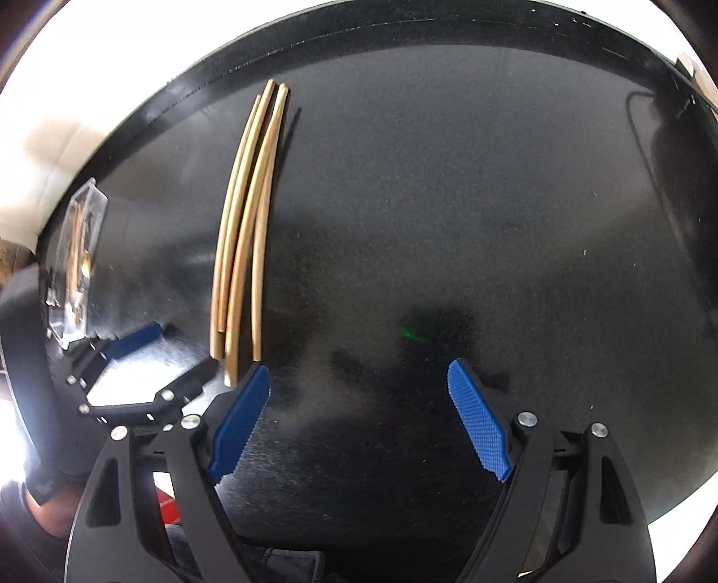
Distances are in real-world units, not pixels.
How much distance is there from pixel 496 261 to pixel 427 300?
0.162ft

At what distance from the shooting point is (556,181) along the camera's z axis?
14.2 centimetres

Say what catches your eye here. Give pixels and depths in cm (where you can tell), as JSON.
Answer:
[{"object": "plain black table", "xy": [448, 202], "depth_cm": 15.9}, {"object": "clear plastic container", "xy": [80, 255]}]

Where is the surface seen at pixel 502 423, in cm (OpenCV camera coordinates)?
(4.6, 3.8, 7.2)

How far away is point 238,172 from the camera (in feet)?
0.64

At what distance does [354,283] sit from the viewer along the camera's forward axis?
167 millimetres

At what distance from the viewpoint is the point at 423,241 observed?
0.16 meters

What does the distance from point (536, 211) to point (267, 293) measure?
0.19m

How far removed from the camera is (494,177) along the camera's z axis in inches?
6.04

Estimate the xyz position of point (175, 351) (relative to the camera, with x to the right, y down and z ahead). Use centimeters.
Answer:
(-15.9, 4.4, 19.9)

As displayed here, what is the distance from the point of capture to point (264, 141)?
187 millimetres

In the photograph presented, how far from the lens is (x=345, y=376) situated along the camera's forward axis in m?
0.16

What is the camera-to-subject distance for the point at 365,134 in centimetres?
17.8

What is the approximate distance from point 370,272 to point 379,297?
0.02 m

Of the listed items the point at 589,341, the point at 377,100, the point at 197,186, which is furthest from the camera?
the point at 197,186

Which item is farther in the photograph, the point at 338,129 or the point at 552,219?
the point at 338,129

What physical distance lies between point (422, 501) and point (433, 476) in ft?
0.07
